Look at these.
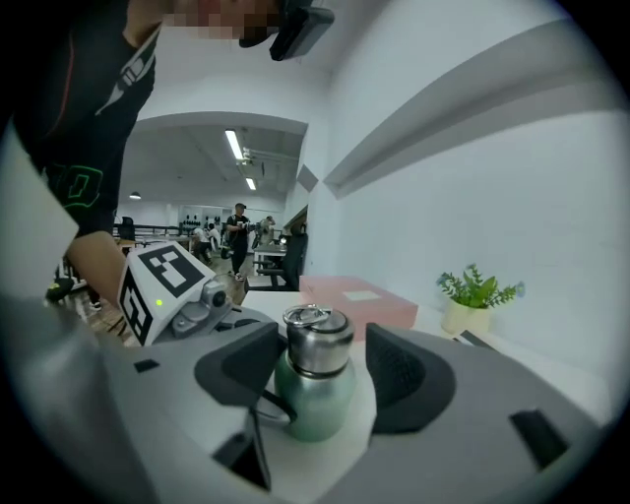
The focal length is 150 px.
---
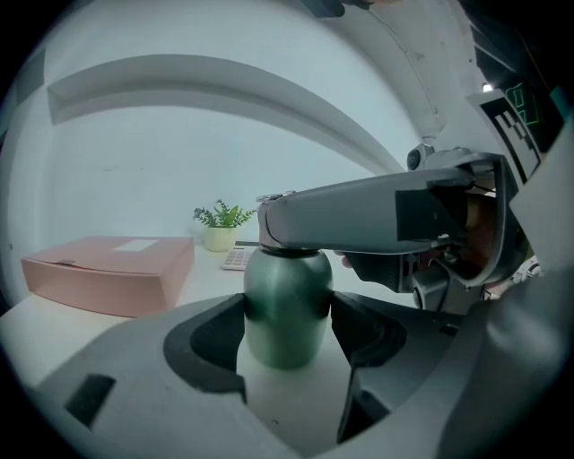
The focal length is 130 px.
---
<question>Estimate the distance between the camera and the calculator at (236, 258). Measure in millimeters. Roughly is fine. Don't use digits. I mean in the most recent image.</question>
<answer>Three hundred nine millimetres</answer>
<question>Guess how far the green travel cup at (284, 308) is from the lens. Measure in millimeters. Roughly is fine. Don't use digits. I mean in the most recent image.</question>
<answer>Seventy-one millimetres</answer>
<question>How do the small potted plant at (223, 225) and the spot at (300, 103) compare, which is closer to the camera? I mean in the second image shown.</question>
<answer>The small potted plant at (223, 225)</answer>
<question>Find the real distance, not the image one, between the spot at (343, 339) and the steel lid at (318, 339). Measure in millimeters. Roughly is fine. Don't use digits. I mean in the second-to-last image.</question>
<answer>Sixteen millimetres</answer>
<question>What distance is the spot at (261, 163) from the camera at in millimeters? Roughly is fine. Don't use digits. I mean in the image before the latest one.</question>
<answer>Three thousand five hundred thirty-nine millimetres</answer>
